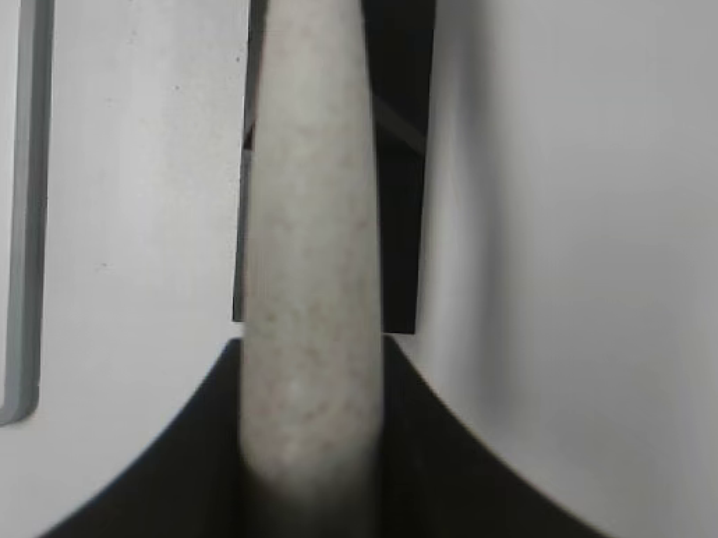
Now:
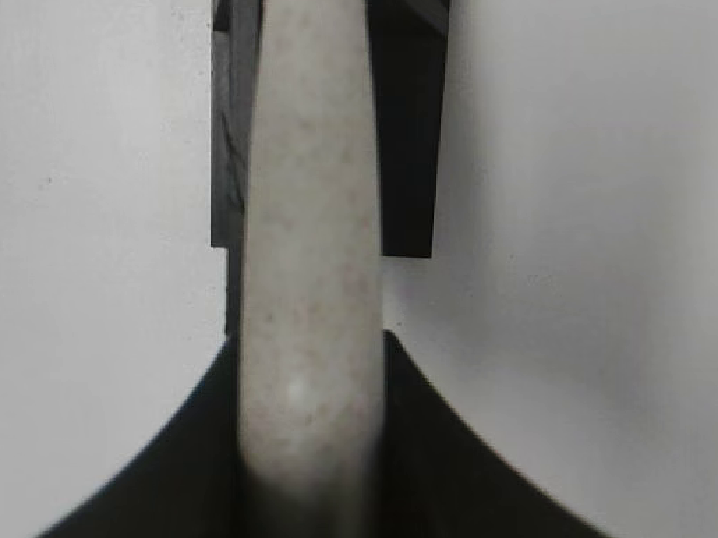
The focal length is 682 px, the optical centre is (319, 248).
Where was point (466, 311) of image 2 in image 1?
[447, 381]
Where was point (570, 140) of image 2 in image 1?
[528, 238]
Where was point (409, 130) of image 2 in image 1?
[397, 227]
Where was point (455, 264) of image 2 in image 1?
[437, 340]
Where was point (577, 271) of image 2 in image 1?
[540, 348]
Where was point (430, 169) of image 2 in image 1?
[414, 259]
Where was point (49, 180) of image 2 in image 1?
[104, 264]
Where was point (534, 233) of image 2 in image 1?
[502, 315]
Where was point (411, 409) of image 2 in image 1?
on the gripper
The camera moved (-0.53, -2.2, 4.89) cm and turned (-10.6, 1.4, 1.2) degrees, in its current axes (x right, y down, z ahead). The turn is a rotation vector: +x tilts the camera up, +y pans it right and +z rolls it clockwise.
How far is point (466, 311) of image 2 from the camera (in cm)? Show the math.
Same point in image 1: (447, 381)
Lens distortion: small
Without the rotation = (447, 381) rotated by (10.6, -1.4, -1.2) degrees = (429, 250)
Shift in y = 250 - 311 = -61 px
Pixels from centre = 250 - 248 = 2 px
Depth = (focal length × move down - pixels from centre × move ahead) / shift = (682 × (-2.2) - 2 × 4.89) / (-61) = (-1500.4 - 9.78) / (-61) = -1510.18 / (-61) = 24.8 cm
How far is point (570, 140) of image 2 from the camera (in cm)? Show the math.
Same point in image 1: (528, 238)
Lens distortion: small
Without the rotation = (528, 238) rotated by (10.6, -1.4, -1.2) degrees = (512, 106)
Shift in x = 512 - 570 = -58 px
Pixels from centre = 512 - 319 = 193 px
Depth = (focal length × move right - pixels from centre × move ahead) / shift = (682 × (-0.53) - 193 × 4.89) / (-58) = (-361.46 - 943.77) / (-58) = -1305.23 / (-58) = 22.5 cm
